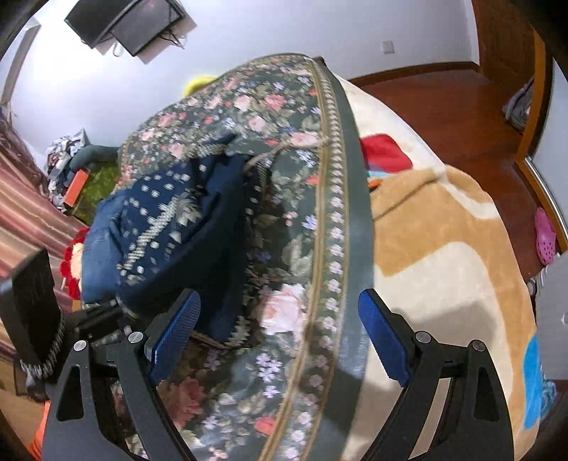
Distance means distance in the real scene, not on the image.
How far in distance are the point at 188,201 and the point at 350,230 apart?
6.47 inches

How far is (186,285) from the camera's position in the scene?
174 mm

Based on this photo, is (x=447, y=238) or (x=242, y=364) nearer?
(x=447, y=238)

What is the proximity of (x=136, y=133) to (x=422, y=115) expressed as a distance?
4.308ft

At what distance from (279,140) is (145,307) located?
307mm

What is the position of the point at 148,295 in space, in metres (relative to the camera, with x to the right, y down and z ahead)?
(-0.105, 0.050, 0.151)

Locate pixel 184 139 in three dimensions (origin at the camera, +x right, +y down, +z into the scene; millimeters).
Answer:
(-258, -264, 528)

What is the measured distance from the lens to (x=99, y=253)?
1.197 feet

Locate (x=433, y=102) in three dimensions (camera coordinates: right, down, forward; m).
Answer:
(0.900, -0.765, 0.847)

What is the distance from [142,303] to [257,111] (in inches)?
16.37

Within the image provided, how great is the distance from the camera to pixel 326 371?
15.8cm

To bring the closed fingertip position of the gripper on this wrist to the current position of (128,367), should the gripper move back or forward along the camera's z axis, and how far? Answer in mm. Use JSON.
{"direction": "back", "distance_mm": 79}

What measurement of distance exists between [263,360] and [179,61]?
4.883 ft

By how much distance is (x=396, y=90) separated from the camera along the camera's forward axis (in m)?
1.001

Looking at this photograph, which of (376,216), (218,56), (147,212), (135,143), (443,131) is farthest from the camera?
(218,56)

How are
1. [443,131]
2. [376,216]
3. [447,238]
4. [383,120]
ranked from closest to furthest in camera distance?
[447,238] → [376,216] → [383,120] → [443,131]

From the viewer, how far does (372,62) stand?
1.002m

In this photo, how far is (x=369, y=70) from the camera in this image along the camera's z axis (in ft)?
3.485

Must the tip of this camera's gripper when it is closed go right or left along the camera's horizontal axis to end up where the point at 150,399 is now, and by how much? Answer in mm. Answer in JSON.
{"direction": "left", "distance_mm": 36}

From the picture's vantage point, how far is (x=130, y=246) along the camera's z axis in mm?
232

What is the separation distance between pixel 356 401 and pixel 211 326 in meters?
0.143

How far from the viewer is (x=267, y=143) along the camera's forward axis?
0.335 m

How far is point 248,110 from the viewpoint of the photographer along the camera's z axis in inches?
16.23

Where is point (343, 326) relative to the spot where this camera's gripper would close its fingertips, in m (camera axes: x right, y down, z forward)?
(0.057, 0.045, 0.047)

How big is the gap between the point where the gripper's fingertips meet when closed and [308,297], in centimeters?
8.9

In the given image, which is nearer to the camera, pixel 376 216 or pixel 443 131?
pixel 376 216

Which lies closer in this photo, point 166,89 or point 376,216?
point 376,216
